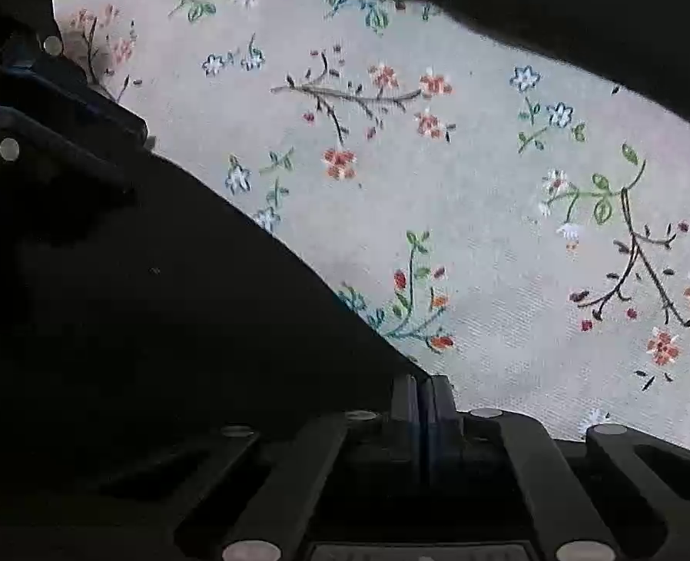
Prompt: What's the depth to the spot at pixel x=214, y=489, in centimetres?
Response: 7.4 cm, roughly.

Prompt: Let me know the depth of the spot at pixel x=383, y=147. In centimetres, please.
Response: About 20.0 cm.

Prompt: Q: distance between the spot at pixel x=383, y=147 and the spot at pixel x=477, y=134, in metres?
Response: Roughly 0.034 m.

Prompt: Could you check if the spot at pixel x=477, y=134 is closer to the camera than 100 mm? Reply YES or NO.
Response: NO

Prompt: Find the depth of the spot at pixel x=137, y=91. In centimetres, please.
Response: It's 21.8 cm away.

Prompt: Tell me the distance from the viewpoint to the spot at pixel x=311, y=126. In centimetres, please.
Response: Approximately 20.5 cm.

